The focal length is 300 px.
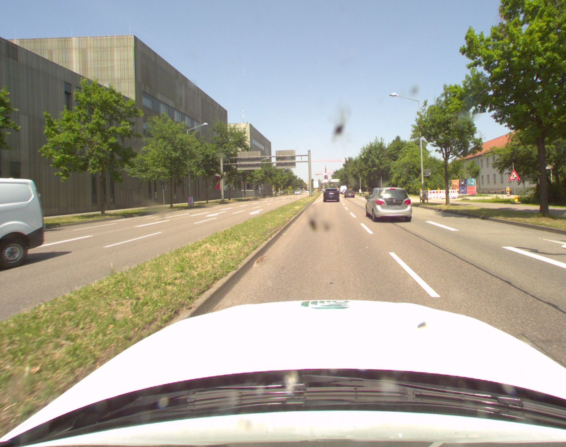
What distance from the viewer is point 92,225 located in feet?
62.8

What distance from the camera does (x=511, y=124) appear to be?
10.9 metres

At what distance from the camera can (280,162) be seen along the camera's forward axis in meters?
49.2

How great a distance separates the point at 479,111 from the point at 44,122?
27979mm

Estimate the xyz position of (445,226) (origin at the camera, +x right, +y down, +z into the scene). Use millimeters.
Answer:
(6230, 149, 10755)

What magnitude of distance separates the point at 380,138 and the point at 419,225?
4104 cm

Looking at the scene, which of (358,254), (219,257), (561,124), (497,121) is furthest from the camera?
(497,121)

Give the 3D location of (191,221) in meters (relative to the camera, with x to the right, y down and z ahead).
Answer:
(-4.76, -0.19, 16.97)

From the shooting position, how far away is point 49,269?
709cm

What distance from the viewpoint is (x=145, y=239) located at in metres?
10.8

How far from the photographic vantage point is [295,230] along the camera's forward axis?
1118 cm

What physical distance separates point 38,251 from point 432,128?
2452cm

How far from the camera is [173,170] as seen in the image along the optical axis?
32.1m

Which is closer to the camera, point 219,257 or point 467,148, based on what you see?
point 219,257

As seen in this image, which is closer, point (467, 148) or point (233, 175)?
point (467, 148)

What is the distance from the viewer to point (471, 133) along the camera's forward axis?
18845 millimetres

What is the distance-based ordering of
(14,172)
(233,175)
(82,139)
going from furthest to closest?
(233,175) > (14,172) > (82,139)

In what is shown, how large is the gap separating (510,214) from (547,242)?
7185 millimetres

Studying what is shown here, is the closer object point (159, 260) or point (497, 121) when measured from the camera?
point (159, 260)

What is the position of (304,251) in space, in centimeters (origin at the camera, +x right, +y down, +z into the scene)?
(58, 65, 739)

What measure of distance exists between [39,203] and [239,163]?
141 feet

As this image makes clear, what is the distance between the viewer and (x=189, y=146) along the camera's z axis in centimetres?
3259

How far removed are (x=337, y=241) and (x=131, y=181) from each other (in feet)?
121
